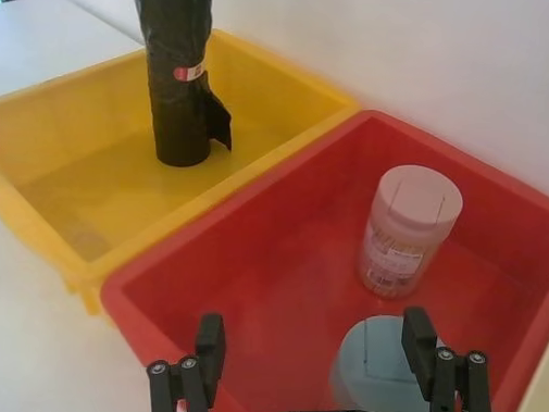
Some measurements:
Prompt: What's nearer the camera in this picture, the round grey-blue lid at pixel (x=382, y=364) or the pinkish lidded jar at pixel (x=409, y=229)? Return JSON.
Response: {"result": "round grey-blue lid"}

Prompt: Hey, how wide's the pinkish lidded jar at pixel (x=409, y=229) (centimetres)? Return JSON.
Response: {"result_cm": 4.5}

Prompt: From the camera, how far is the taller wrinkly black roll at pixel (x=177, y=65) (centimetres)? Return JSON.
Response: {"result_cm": 29.4}

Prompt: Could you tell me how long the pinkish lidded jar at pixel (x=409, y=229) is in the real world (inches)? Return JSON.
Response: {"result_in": 3.5}

